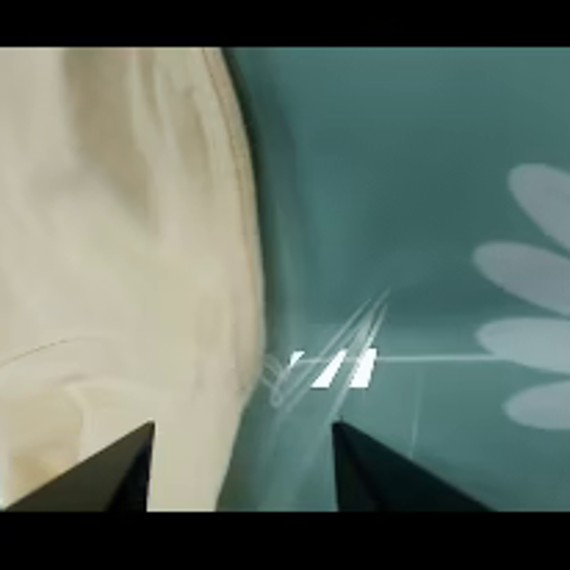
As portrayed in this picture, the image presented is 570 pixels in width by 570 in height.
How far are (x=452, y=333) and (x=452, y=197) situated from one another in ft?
0.126

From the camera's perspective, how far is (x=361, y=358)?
19.1 cm

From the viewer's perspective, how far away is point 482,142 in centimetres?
14.0

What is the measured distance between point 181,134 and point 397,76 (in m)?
0.066

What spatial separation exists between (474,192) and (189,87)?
0.079 meters

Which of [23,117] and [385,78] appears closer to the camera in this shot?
[385,78]

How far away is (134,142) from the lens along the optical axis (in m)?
0.192

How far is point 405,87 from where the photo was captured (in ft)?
0.469

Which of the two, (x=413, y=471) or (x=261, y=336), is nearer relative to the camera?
(x=413, y=471)

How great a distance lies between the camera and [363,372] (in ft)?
0.634

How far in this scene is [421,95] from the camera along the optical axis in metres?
0.142

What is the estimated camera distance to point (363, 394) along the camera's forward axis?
19.8 centimetres

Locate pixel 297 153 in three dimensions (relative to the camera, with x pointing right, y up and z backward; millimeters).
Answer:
(3, 34, -166)

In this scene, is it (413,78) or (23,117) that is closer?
(413,78)

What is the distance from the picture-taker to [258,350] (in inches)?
8.23

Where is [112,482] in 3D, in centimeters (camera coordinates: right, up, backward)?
(-4.0, -4.6, -14.4)

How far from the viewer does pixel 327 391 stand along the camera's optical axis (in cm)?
20.6

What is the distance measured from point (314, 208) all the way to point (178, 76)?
51mm

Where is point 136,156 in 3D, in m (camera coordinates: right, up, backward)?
(-0.045, 0.039, -0.194)

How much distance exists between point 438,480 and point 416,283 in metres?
0.049
